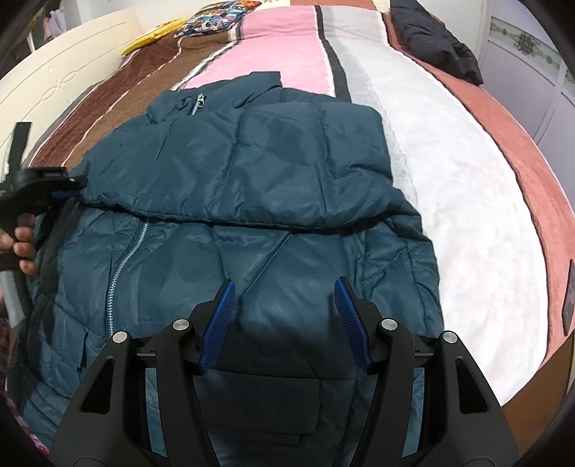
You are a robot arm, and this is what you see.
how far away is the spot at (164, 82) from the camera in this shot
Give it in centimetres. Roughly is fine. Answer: About 43 cm.
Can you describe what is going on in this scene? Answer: A dark garment with a zipper is spread out and partly folded over on a surface covered in wide stripes of white, brown and pink. Two black gripper fingers reach in from the bottom of the view. At the left edge, part of another black gripper is near the garment.
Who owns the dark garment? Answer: The photo doesn't show who owns it, so I can't tell.
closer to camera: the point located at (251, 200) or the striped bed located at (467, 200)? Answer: The point located at (251, 200).
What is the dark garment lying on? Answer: It is lying on a striped cloth in white, brown and pink.
